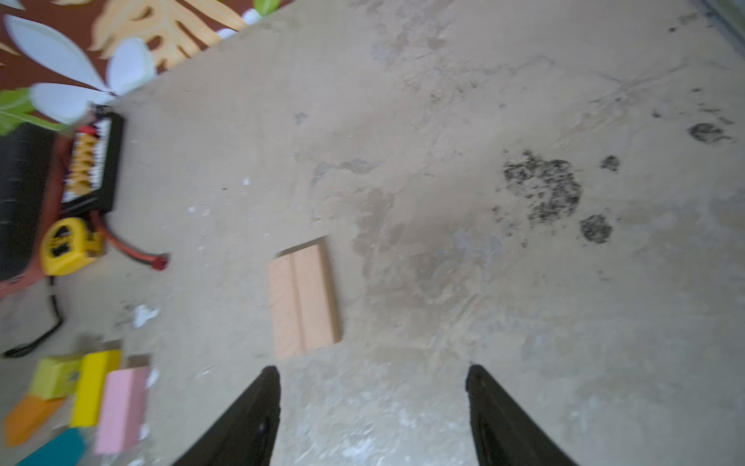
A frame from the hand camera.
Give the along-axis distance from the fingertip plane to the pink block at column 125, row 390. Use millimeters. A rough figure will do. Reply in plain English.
Projected onto the approach axis, the distance from the fingertips to the pink block at column 125, row 390 comes to 90 mm.
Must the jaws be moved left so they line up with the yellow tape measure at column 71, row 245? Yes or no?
yes
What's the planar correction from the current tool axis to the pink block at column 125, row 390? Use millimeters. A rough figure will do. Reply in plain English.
The sideways and vertical offset from the gripper's axis to the pink block at column 125, row 390 is 218 mm to the left and 137 mm down.
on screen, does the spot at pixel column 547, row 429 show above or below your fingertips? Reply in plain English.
The spot at pixel column 547, row 429 appears below the fingertips in the picture.
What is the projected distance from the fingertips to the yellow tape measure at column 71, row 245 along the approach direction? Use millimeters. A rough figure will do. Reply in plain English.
In the pointing direction, the distance still to close between the jaws and the yellow tape measure at column 71, row 245 is 196 mm.
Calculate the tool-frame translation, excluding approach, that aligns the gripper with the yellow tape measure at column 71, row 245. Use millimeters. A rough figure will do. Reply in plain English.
To line the gripper up with the yellow tape measure at column 71, row 245 in its own frame, it should move 332 mm to the left and 56 mm down.
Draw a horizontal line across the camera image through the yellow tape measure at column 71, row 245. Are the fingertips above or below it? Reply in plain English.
The fingertips appear below the yellow tape measure at column 71, row 245 in the camera image.
